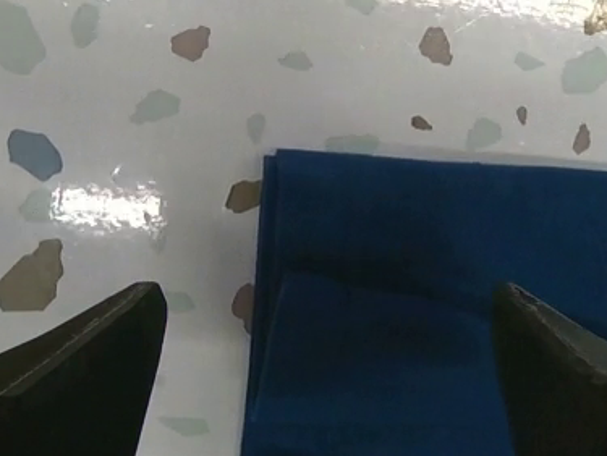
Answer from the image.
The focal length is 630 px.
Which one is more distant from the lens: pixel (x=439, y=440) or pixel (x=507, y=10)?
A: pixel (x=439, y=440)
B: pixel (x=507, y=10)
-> A: pixel (x=439, y=440)
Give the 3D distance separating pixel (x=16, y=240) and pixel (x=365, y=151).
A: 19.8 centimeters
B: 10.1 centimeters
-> B: 10.1 centimeters
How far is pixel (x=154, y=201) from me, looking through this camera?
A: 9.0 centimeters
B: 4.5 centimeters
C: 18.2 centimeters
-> C: 18.2 centimeters
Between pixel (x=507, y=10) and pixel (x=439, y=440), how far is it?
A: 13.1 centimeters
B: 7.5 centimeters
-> A: 13.1 centimeters
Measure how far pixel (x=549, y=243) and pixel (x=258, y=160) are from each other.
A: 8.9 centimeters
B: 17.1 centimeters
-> A: 8.9 centimeters
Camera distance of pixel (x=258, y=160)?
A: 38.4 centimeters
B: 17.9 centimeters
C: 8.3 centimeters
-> B: 17.9 centimeters
